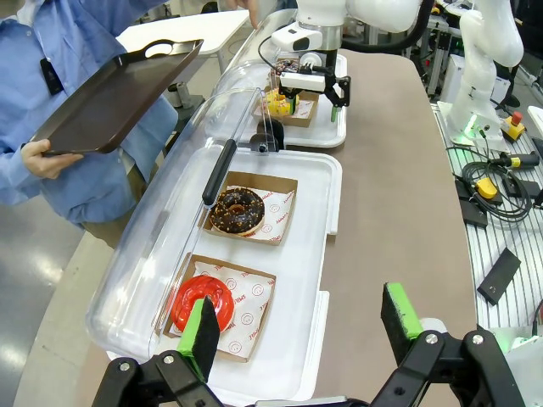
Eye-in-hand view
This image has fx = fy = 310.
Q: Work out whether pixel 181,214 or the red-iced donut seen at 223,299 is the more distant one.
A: pixel 181,214
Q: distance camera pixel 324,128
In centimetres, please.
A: 69.4
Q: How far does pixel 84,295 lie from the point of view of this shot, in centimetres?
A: 138.9
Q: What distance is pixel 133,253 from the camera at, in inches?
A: 18.2
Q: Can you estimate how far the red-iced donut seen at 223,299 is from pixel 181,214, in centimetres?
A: 18.0
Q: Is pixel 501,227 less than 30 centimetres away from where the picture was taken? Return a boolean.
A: False
